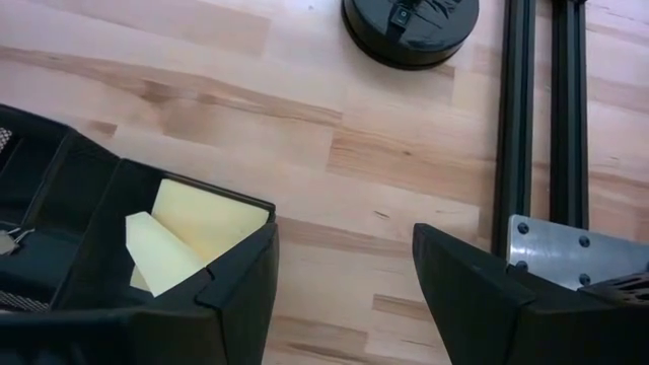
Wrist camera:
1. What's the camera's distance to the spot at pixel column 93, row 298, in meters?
0.212 meters
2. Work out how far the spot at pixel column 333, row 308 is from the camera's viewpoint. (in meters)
0.254 meters
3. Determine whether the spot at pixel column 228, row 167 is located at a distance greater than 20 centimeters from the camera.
yes
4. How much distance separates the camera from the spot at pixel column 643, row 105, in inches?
13.4 inches
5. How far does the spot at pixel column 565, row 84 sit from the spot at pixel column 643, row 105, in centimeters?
10.2 centimeters
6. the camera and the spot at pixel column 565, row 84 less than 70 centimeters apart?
yes
